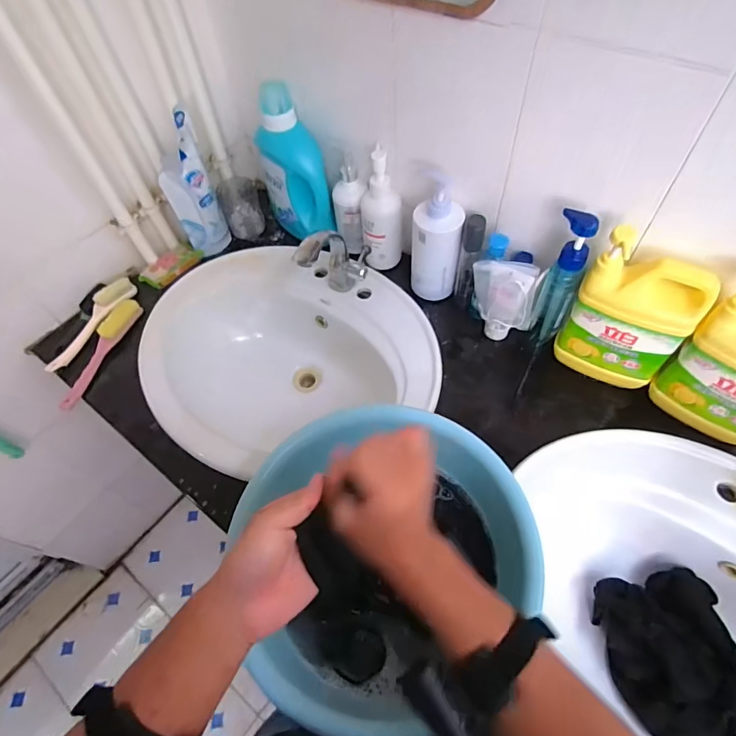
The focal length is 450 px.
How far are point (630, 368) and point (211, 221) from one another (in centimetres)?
78.0

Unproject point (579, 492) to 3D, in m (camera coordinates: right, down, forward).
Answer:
(0.326, 0.192, 0.693)

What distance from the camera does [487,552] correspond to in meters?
0.561

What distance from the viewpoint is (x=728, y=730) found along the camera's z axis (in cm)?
54.6

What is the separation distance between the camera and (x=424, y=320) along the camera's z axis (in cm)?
78.9

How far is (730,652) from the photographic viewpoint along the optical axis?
0.586 meters

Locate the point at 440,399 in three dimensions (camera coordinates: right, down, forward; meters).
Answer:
(0.116, 0.051, 0.725)

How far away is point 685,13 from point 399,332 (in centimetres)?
51.2

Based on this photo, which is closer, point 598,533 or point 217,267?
point 598,533

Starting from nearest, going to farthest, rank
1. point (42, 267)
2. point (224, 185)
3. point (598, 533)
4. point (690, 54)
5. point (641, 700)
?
point (690, 54) → point (641, 700) → point (598, 533) → point (42, 267) → point (224, 185)

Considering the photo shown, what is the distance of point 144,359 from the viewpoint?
78.1cm

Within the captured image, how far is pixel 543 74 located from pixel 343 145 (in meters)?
0.345

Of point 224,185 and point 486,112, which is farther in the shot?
point 224,185

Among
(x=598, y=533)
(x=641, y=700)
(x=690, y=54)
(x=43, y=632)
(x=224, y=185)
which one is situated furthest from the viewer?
(x=43, y=632)

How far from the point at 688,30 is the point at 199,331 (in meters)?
0.772

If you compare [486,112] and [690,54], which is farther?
[486,112]

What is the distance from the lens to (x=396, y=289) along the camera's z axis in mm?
835

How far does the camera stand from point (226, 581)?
32.5cm

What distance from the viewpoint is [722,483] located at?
0.617 m

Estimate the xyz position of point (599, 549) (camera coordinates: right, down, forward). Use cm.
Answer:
(34.7, 27.3, 67.6)

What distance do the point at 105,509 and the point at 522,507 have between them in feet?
3.835

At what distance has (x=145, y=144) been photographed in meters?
0.791

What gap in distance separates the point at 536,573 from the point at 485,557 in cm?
10.3
